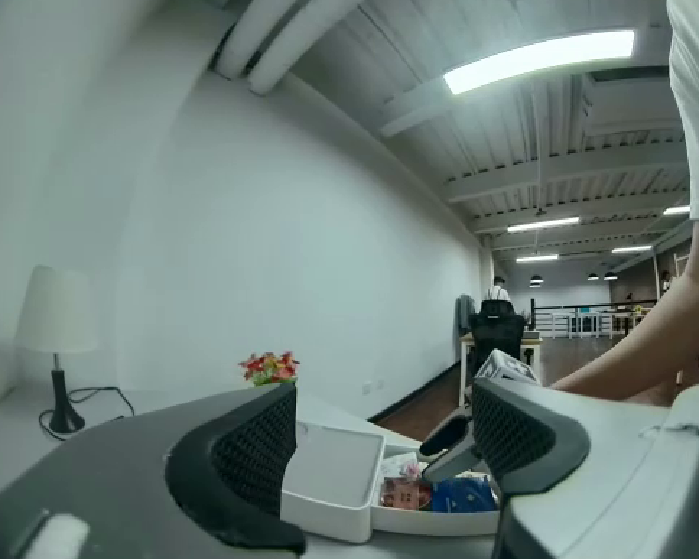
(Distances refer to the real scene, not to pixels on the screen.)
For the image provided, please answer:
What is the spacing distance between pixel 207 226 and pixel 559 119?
121.93 inches

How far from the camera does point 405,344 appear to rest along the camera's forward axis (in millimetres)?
2137

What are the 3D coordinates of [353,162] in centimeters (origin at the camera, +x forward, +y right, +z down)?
(170.4, 1.4, -99.0)

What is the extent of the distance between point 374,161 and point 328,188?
2.378ft

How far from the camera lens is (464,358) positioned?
1.958m

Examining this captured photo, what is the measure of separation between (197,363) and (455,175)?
3.503 meters

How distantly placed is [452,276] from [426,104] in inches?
96.57

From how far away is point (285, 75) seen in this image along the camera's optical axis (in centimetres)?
115.4

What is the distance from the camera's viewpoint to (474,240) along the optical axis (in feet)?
13.712

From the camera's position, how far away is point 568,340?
10.649 feet

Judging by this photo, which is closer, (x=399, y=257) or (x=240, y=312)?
(x=240, y=312)

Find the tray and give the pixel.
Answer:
(331,475)

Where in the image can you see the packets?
(457, 493)

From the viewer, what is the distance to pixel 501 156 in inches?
83.81

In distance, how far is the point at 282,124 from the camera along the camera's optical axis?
1246 millimetres

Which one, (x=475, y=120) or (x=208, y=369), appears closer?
(x=208, y=369)

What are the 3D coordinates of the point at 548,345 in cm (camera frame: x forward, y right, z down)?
(346.1, 417.9, 149.8)

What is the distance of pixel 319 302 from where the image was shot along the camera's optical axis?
56.69 inches

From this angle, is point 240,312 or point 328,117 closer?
point 240,312
